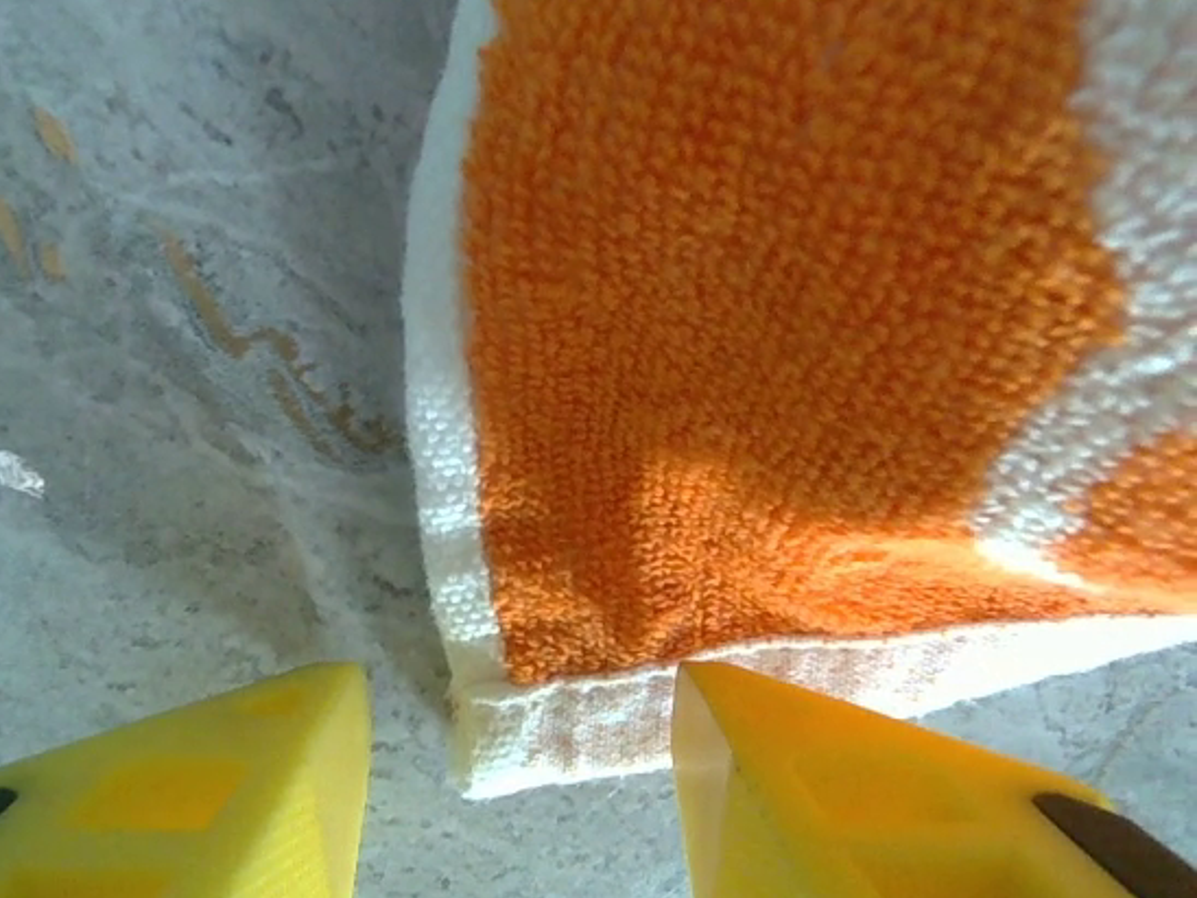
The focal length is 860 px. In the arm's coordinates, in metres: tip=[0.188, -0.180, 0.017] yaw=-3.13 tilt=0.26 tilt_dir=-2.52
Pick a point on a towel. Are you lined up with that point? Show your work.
Towel: pixel (800, 276)
Going straight down, the gripper lands at: (516, 696)
Offset right in the picture ≈ 0.023 m
Offset up in the picture ≈ 0.049 m
Picture right, in the arm's axes = (cos(yaw), sin(yaw)) = (cos(-3.13), sin(-3.13)) = (-1.000, -0.012)
Picture up, in the arm's axes = (-sin(yaw), cos(yaw)) = (0.012, -1.000)
Move = offset right * picture right + offset up * picture up = 0.023 * (-1.000, -0.012) + 0.049 * (0.012, -1.000) = (-0.022, -0.049) m
Target = tip + move = (0.188, -0.180) + (-0.022, -0.049) = (0.166, -0.229) m
Length of the move = sqrt((-0.022)^2 + (-0.049)^2) = 0.054 m
Lined up (within 0.02 m)? 0.054 >= 0.02, so no
